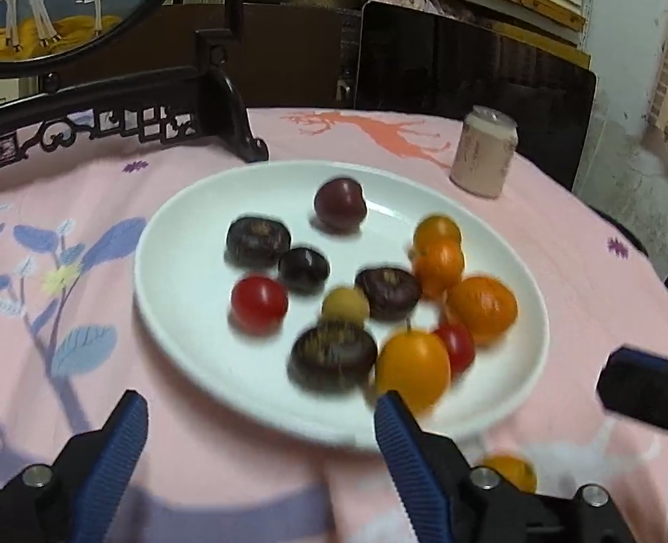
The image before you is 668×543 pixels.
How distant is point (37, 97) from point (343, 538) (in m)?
0.399

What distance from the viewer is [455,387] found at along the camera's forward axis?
0.218 meters

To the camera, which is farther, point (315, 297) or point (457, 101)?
point (457, 101)

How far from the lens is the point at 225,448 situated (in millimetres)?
167

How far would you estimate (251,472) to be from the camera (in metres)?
0.160

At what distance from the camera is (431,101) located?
1.157 metres

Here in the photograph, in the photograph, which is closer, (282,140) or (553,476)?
(553,476)

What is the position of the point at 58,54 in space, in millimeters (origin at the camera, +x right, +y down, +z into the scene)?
(-231, -198, 263)

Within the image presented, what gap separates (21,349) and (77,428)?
2.67 inches

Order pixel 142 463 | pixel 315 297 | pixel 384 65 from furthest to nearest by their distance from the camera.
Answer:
1. pixel 384 65
2. pixel 315 297
3. pixel 142 463

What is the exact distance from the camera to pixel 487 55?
1106 mm

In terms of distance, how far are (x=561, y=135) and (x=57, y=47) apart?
172.7 centimetres

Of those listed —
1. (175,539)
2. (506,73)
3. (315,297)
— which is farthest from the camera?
(506,73)

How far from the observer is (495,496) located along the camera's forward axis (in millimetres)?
71

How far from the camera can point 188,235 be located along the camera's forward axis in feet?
0.838

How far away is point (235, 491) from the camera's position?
0.498ft

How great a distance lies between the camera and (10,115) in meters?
0.258

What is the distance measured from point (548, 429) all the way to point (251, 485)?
17.2cm

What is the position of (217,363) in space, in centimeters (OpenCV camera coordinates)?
(-5.6, 4.5, 19.0)

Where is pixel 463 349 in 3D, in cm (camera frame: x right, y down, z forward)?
(6.7, 3.9, 20.2)

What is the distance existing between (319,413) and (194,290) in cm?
10.5

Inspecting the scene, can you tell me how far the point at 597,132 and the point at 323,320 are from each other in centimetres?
165.0
